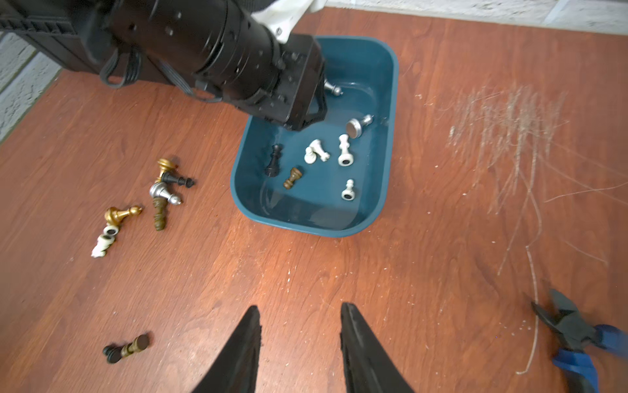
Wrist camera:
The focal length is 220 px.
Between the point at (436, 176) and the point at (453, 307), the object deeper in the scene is the point at (436, 176).
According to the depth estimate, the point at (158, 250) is 30 cm from the camera.
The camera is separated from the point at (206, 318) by 26 cm.
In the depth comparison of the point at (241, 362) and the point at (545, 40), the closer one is the point at (241, 362).
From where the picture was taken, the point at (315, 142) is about 29 cm away.
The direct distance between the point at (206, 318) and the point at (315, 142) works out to 24 cm.
